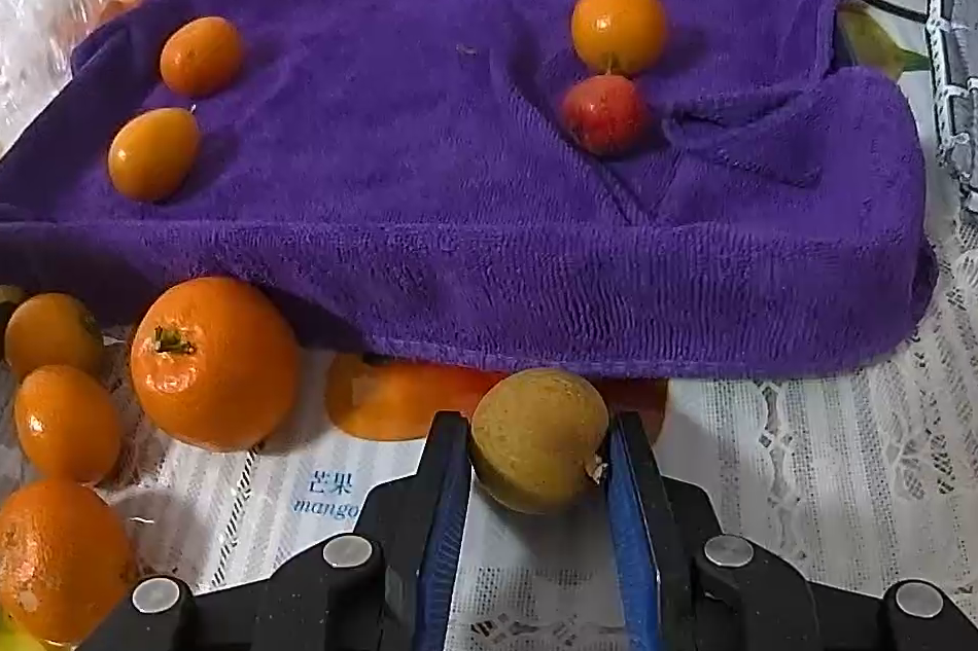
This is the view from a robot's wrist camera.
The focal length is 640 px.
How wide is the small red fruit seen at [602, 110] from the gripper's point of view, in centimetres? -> 2.2 centimetres
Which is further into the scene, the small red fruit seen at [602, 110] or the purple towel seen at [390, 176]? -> The purple towel
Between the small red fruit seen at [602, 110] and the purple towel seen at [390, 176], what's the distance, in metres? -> 0.069 metres
